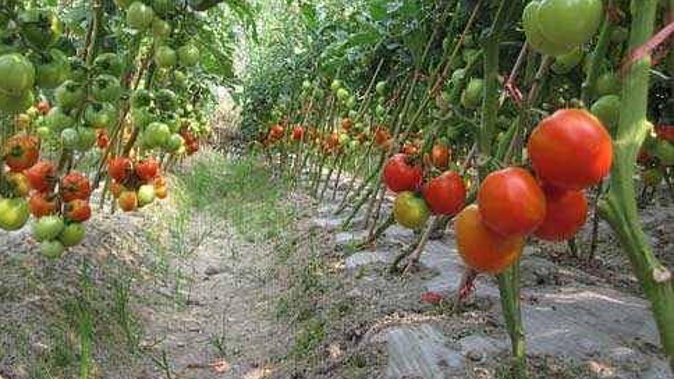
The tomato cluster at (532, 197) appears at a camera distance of 79.0 cm.
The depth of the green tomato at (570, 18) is 74.9 cm.
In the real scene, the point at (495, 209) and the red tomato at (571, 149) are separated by 9.4 cm, point to point.
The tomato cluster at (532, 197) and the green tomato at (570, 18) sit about 17.0 cm from each other.
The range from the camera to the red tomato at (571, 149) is 75.2 cm.
